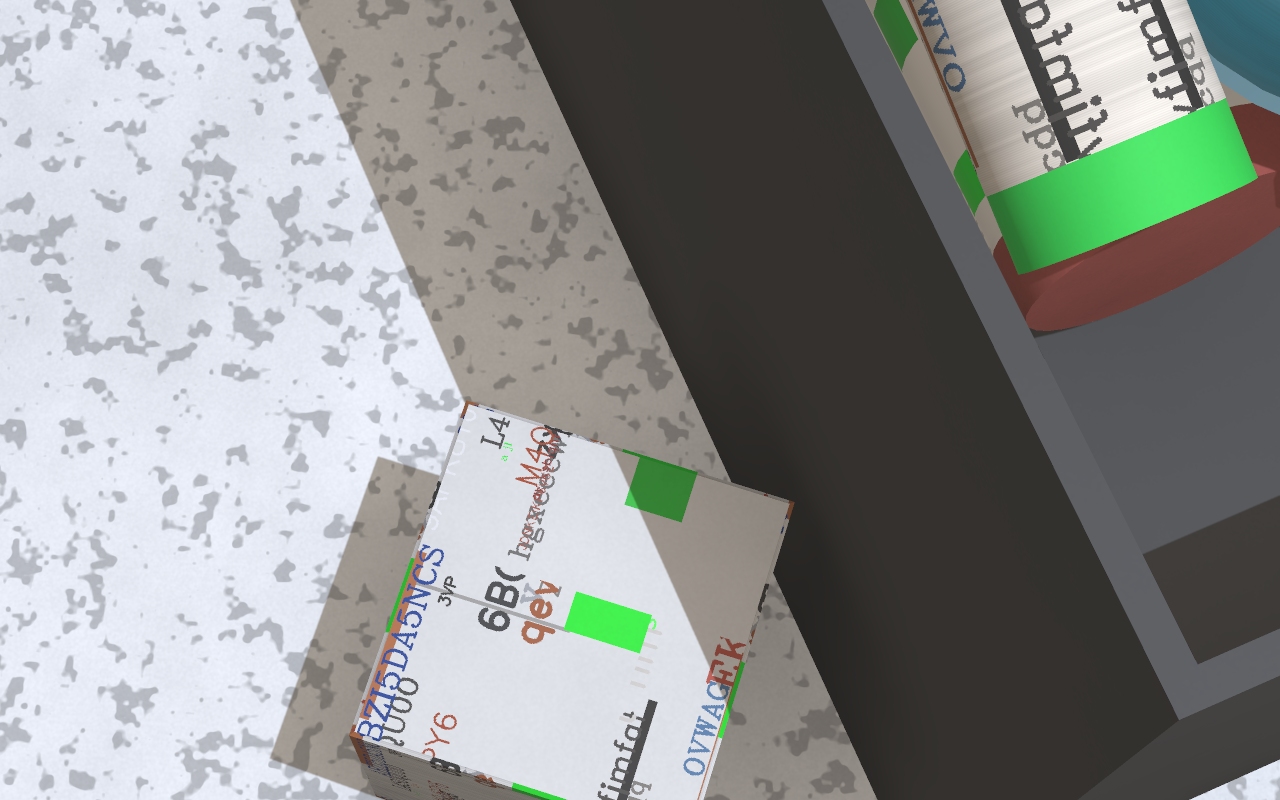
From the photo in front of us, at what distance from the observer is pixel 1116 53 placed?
444 millimetres

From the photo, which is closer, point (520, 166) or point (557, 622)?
point (557, 622)

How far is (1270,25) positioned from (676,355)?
13.9cm

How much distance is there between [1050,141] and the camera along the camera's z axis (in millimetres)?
448

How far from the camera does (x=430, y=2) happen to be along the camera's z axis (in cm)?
58.1

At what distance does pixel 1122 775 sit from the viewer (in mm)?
368

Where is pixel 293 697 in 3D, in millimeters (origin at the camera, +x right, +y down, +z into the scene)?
(-70, 60, 535)

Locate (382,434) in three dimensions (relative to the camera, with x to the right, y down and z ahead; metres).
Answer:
(-0.054, 0.007, 0.551)

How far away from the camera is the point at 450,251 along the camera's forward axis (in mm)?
564

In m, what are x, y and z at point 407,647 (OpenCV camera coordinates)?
(-0.041, 0.044, 0.464)

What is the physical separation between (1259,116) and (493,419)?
0.530 ft

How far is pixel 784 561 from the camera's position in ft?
1.730

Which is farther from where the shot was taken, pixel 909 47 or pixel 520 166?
pixel 520 166

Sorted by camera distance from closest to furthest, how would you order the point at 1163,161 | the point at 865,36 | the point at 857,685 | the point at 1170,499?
the point at 865,36
the point at 1163,161
the point at 857,685
the point at 1170,499

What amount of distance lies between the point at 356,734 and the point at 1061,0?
0.175 meters

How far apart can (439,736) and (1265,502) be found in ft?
0.630

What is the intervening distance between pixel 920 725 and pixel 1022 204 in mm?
93

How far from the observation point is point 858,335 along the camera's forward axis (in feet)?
1.293

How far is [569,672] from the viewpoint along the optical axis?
464 mm

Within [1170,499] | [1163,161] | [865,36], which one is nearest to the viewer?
[865,36]

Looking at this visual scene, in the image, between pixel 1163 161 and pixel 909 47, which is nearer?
pixel 1163 161

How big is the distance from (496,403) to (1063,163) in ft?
0.503

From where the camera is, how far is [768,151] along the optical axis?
403 mm
